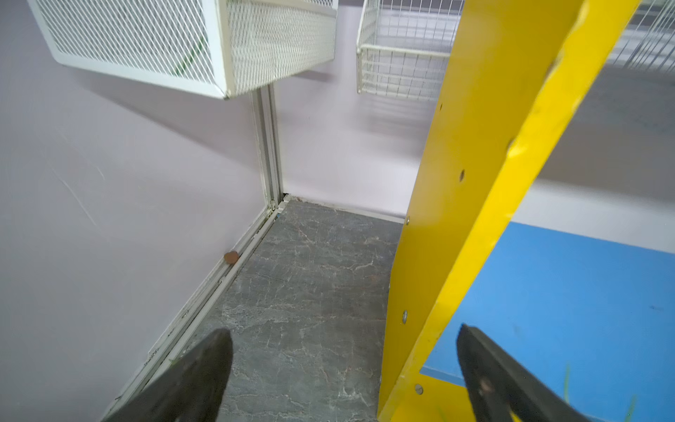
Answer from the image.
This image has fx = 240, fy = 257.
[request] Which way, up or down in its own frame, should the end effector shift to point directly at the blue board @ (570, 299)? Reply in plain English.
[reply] To aim directly at the blue board @ (570, 299), the end effector must shift, in its own frame, down.
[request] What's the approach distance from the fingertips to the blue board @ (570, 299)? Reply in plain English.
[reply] Along the tool axis, the blue board @ (570, 299) sits beyond the tool tip by 10.1 cm.
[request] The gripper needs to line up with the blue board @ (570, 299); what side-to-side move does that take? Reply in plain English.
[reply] The side offset from the fingertips to the blue board @ (570, 299) works out to 21.9 cm right.
